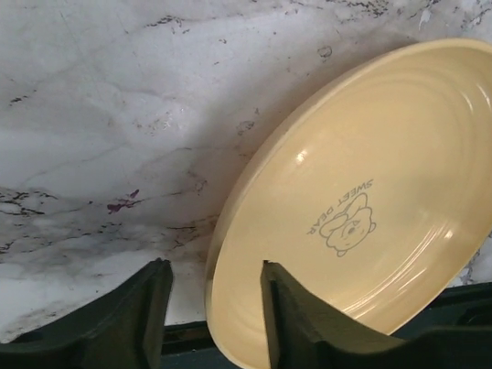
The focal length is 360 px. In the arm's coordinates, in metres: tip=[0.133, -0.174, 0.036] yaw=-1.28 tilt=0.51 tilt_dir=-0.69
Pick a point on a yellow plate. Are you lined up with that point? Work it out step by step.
Yellow plate: at (380, 185)
Spot straight below the gripper: (214, 269)
Gap right in the image ≈ 0.109 m
Gap up in the image ≈ 0.005 m
Image right, in the arm's axes = (cos(yaw), sin(yaw)) = (cos(-1.28), sin(-1.28)) = (0.287, -0.958)
Image up, in the arm's axes = (-sin(yaw), cos(yaw)) = (0.958, 0.287)
Move = gap right × image right + gap up × image up = 0.109 × (0.287, -0.958) + 0.005 × (0.958, 0.287) = (0.036, -0.103) m
Target = tip + move = (0.133, -0.174) + (0.036, -0.103) = (0.169, -0.277) m
Length of the move = √(0.036² + (-0.103)²) = 0.109 m
Lined up (within 0.02 m)? 0.109 ≥ 0.02, so no
